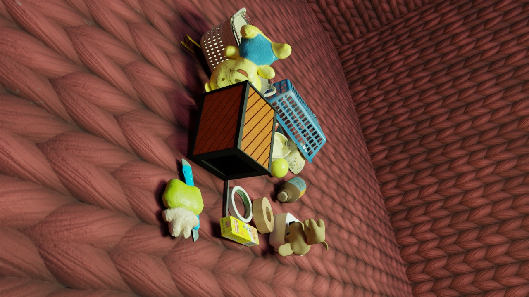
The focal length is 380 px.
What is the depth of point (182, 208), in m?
0.707
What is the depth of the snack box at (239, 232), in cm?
87.5
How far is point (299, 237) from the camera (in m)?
0.938
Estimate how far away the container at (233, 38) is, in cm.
109.9
